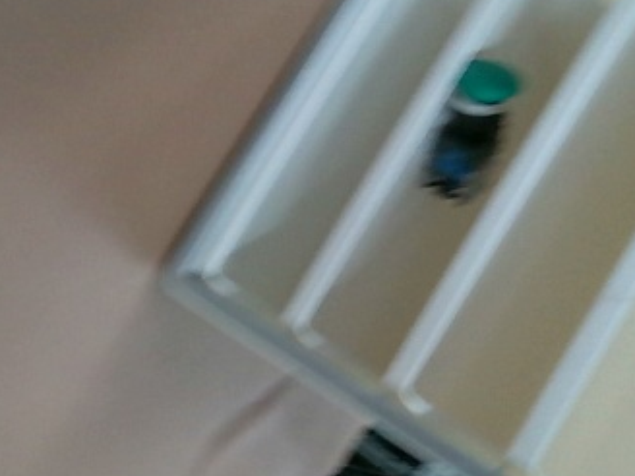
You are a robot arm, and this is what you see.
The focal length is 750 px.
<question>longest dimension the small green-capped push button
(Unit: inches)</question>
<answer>Around 3.2 inches, longest side.</answer>
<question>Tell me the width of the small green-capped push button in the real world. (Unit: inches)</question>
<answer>About 1.4 inches across.</answer>
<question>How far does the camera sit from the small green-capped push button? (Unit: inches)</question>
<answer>Close to 16.3 inches.</answer>
